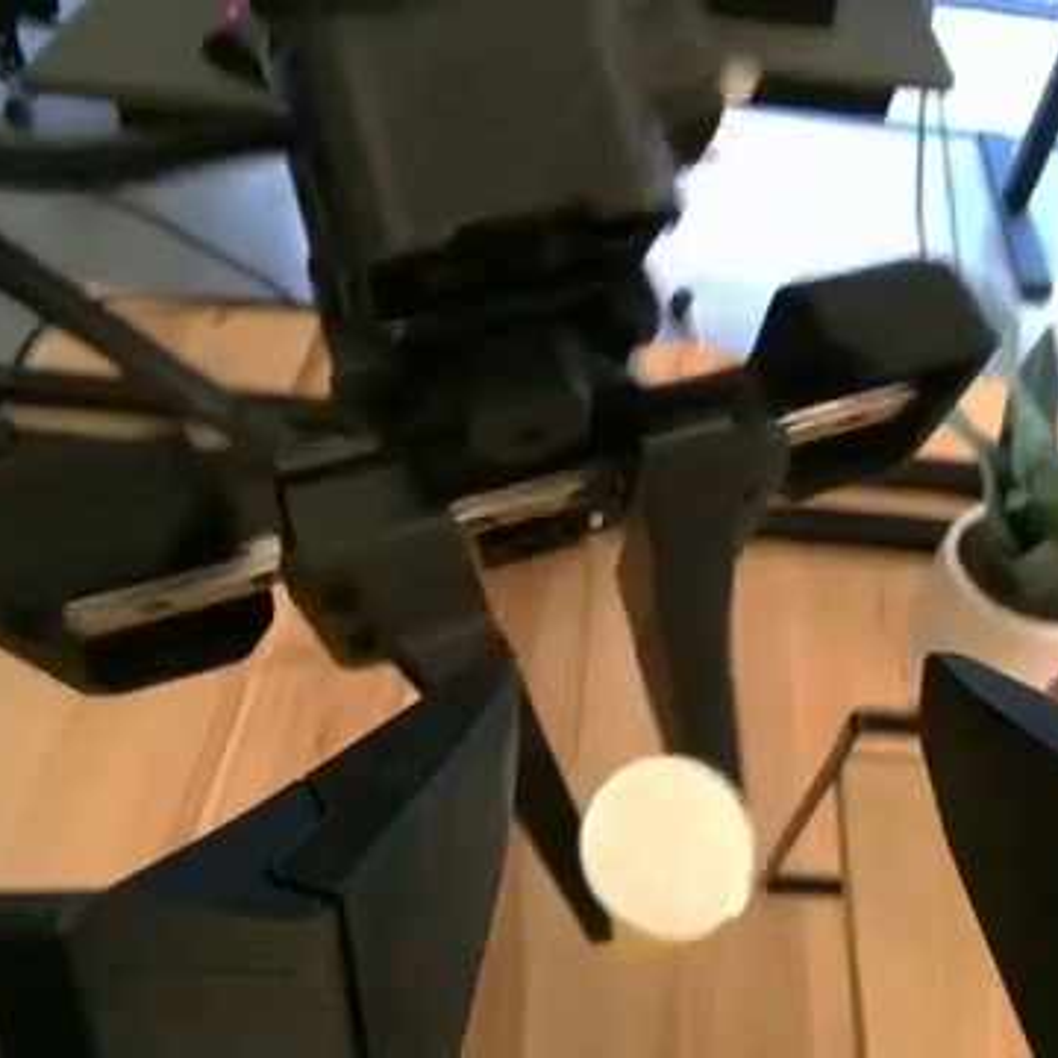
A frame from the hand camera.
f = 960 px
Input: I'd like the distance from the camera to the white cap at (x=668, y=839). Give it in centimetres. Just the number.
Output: 14
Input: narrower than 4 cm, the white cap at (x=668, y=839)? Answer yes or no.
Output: yes
